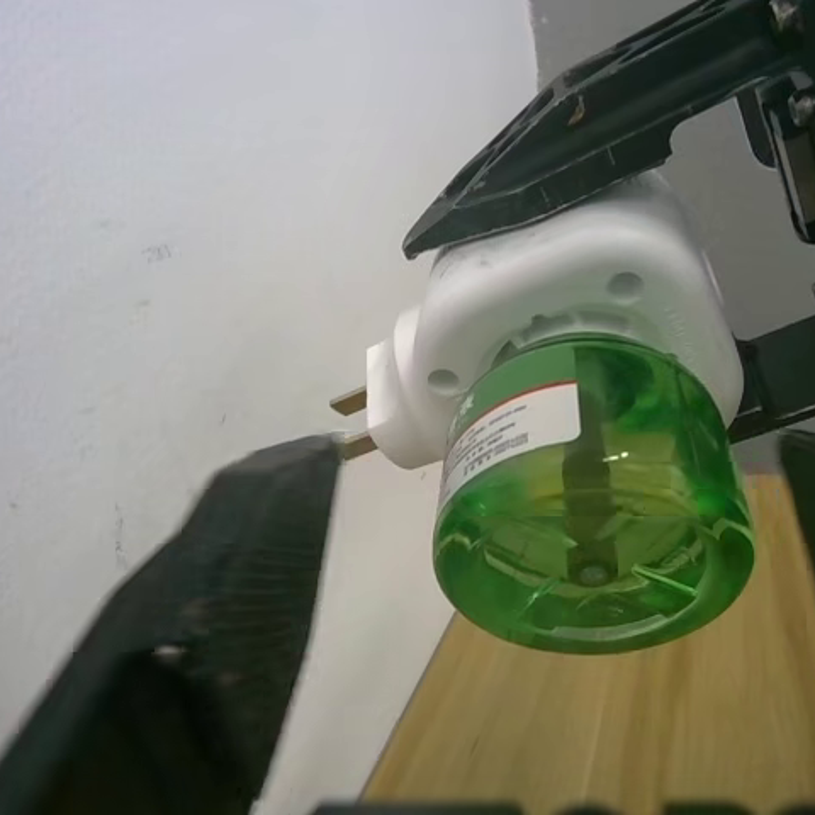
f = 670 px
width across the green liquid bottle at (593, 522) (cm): 3.9
